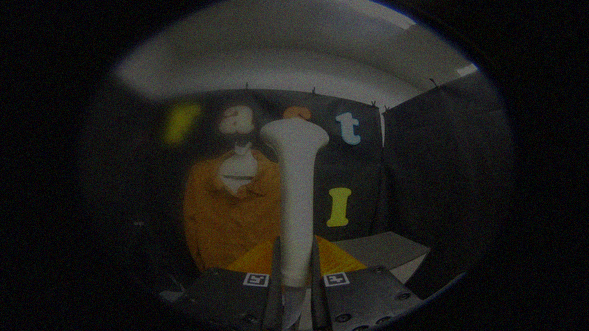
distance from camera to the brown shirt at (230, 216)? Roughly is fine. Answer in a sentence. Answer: From the lens, the brown shirt at (230, 216) is about 43 centimeters away.
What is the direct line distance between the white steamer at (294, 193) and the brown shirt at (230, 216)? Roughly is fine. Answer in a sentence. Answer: The straight-line distance between the white steamer at (294, 193) and the brown shirt at (230, 216) is 40 centimeters.
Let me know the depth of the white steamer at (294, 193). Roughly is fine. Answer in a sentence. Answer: From the lens, the white steamer at (294, 193) is about 13 centimeters away.
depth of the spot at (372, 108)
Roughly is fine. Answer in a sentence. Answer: As far as I can tell, the spot at (372, 108) is 108 centimeters from the camera.
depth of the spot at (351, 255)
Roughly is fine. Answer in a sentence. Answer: The spot at (351, 255) lies at roughly 46 centimeters from the camera.
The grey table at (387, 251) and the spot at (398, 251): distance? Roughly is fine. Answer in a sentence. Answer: As the crow flies, the grey table at (387, 251) to the spot at (398, 251) is 5 centimeters.
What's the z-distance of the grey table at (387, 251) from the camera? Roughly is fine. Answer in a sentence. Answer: From the lens, the grey table at (387, 251) is about 44 centimeters away.
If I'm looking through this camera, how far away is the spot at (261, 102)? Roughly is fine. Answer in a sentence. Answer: Relative to the camera, the spot at (261, 102) sits at a depth of 94 centimeters.
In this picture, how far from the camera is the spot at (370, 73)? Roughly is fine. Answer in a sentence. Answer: In camera coordinates, the spot at (370, 73) has a depth of 135 centimeters.
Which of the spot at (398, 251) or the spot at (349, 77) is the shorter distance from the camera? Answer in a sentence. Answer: In the comparison between the spot at (398, 251) and the spot at (349, 77), the closer to the camera is the spot at (398, 251).
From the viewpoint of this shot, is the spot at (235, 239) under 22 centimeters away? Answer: no
